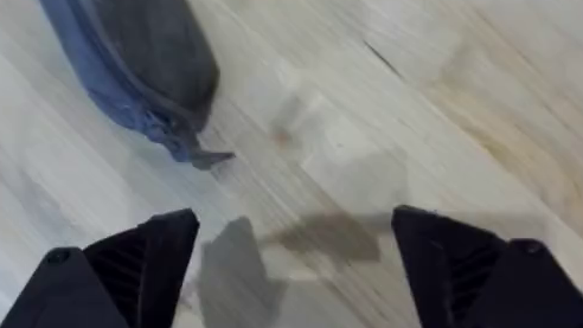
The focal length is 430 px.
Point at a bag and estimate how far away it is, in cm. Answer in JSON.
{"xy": [127, 29], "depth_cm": 22.4}
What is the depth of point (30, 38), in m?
0.312
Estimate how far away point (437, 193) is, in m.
0.282
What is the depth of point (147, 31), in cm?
23.7
